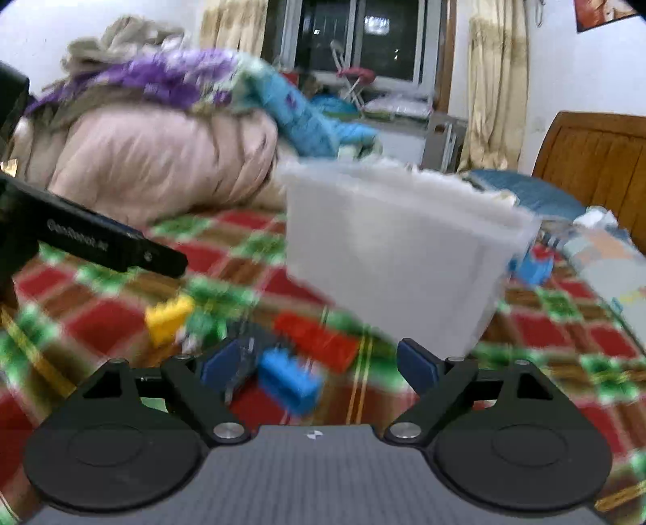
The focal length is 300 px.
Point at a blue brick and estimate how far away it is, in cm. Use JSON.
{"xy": [289, 379], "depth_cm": 19.8}
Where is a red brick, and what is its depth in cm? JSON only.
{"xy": [317, 339], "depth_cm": 24.9}
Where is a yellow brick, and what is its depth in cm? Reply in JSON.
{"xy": [168, 317], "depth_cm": 25.0}
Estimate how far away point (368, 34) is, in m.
2.095
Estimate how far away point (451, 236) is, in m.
0.206
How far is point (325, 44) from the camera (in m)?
2.242
